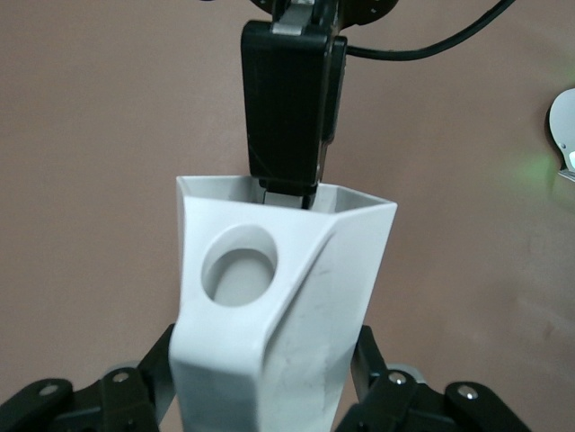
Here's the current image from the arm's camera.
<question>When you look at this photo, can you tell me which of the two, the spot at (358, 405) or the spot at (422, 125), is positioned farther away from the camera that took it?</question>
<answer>the spot at (422, 125)</answer>
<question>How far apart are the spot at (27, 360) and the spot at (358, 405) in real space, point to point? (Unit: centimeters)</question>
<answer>51.6 centimetres</answer>
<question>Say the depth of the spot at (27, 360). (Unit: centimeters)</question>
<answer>44.3 centimetres</answer>
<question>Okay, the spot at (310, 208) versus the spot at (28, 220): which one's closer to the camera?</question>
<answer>the spot at (310, 208)</answer>
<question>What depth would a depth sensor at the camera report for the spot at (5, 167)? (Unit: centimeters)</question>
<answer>46.6 centimetres</answer>
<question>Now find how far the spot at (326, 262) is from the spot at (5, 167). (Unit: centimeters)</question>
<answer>54.0 centimetres</answer>
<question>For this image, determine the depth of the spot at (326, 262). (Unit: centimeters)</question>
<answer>10.7 centimetres</answer>
